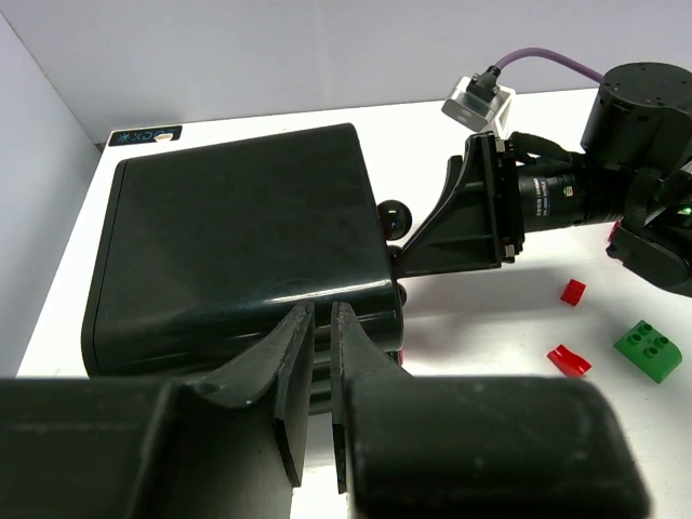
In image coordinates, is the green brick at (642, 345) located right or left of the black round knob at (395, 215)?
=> right
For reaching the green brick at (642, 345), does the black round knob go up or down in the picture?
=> down
